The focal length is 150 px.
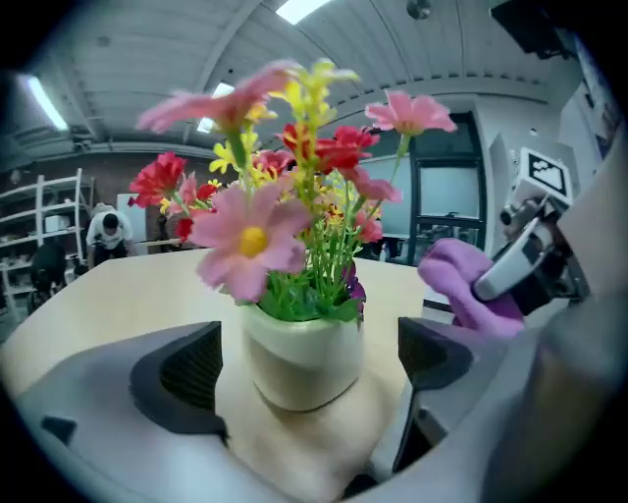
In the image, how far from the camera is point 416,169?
169.9 cm

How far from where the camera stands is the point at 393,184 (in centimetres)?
196.2

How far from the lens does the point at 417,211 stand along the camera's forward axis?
1800 mm

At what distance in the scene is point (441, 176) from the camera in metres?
1.538

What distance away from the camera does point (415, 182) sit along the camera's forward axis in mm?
1727

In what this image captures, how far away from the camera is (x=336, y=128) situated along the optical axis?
2164 millimetres
